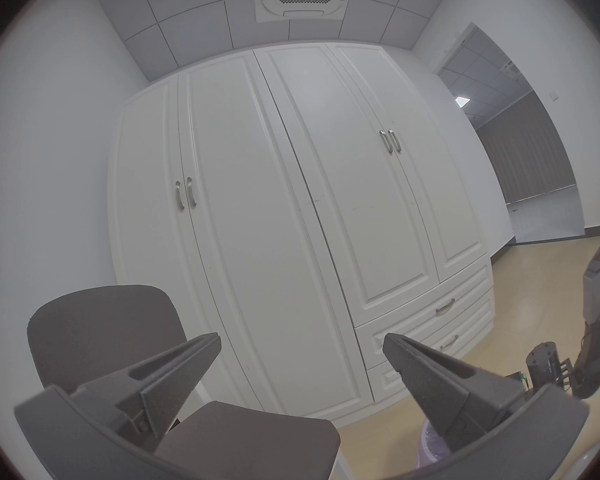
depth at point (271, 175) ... 23 inches.
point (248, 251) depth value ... 21 inches.
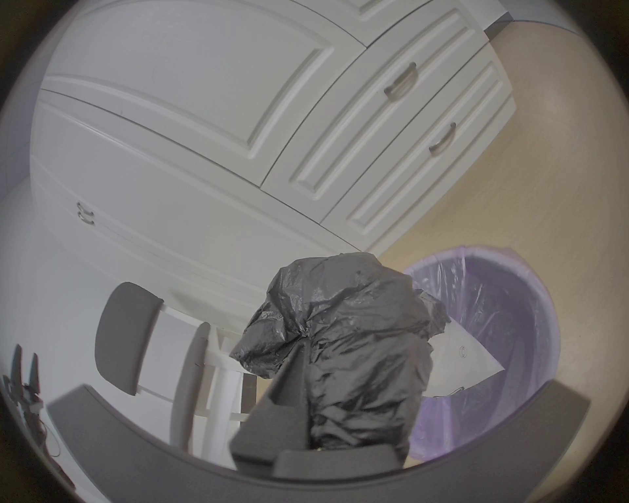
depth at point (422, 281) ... 8 inches.
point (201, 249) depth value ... 19 inches.
